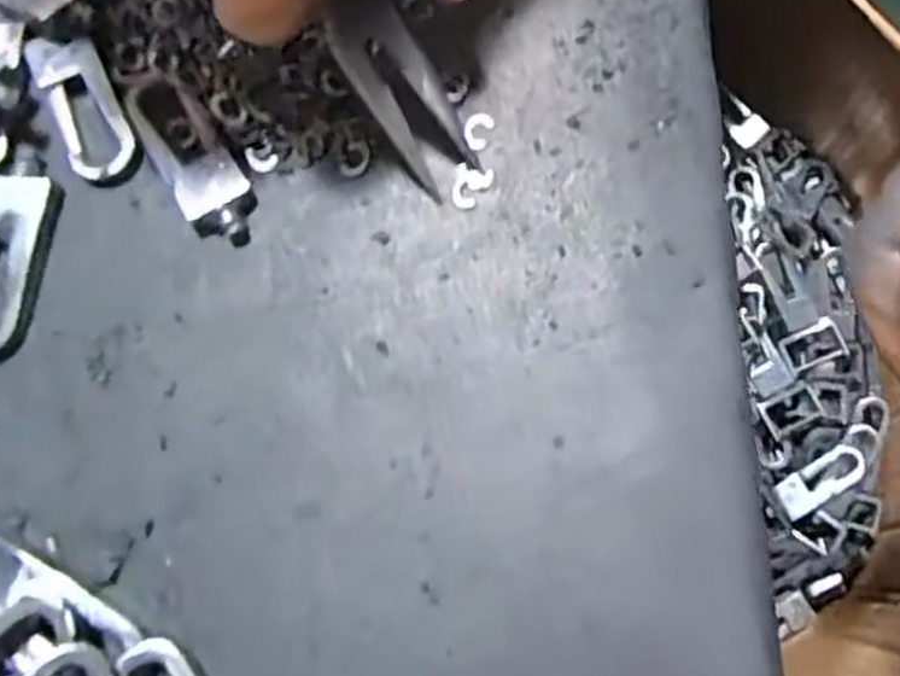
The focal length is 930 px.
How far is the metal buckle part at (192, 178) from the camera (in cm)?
20.3
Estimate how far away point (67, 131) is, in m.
0.20
